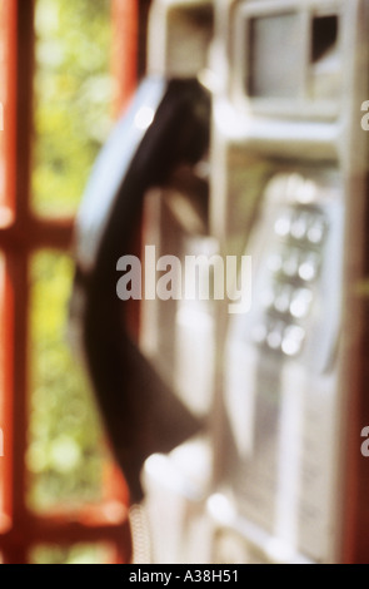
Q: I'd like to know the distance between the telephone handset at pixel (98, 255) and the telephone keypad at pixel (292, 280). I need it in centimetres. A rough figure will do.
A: Around 14 centimetres
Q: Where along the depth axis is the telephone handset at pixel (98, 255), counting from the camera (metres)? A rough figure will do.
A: Around 0.85 metres
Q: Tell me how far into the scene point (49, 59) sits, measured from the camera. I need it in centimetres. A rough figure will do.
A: Around 118 centimetres
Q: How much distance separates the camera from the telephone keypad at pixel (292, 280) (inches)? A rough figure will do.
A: Around 30 inches
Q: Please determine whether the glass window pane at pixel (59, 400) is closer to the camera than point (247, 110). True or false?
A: False
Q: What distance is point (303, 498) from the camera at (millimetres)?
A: Around 731 millimetres
